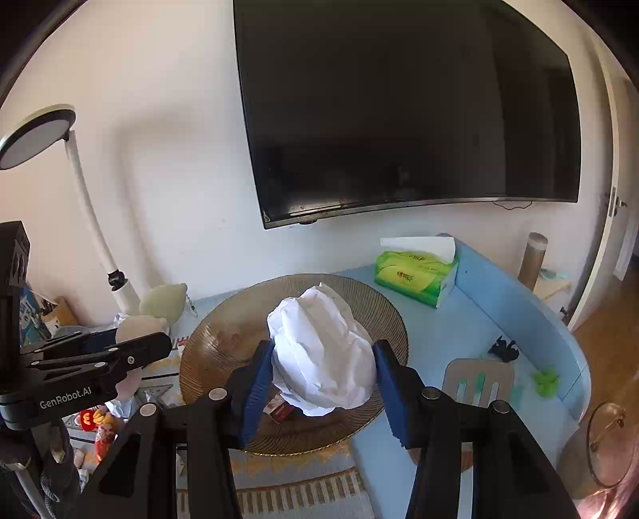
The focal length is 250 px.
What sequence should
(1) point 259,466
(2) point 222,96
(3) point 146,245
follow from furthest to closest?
1. (3) point 146,245
2. (2) point 222,96
3. (1) point 259,466

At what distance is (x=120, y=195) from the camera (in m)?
0.325

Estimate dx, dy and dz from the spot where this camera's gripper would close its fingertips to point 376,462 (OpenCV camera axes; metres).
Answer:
(0.055, 0.149, 0.072)

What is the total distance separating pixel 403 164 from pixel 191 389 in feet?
1.336

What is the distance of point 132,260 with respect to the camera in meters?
0.395

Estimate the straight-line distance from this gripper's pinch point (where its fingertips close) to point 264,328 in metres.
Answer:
0.260

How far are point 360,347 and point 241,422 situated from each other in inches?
2.43

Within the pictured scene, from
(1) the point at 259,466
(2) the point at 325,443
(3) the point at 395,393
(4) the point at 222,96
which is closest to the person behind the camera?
(3) the point at 395,393

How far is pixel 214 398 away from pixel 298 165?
0.296 m

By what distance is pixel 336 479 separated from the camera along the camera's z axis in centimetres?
19.1

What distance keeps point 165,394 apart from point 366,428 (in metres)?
0.289

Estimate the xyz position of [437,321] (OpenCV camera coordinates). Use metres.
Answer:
(0.184, 0.061, 0.363)

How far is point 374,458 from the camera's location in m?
0.206

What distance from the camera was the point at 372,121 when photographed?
279 millimetres

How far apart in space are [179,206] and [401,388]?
0.446m

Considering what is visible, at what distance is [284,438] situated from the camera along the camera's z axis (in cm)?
21.5

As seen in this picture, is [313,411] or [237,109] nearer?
[313,411]

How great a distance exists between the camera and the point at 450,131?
30.0 centimetres

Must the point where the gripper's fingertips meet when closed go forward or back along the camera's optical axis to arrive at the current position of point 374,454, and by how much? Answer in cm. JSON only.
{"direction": "forward", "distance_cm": 8.1}

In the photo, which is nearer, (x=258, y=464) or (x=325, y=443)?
(x=325, y=443)

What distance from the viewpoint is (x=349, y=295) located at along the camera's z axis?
1.121 feet

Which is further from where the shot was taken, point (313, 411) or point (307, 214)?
point (307, 214)

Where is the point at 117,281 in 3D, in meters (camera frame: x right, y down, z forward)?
(-0.379, -0.003, 0.340)

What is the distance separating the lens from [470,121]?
0.960ft

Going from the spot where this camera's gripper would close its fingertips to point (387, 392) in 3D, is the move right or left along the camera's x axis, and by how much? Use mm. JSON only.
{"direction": "right", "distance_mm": 25}

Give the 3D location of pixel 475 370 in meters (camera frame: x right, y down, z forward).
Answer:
(0.129, 0.074, 0.170)

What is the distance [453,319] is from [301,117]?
0.374 metres
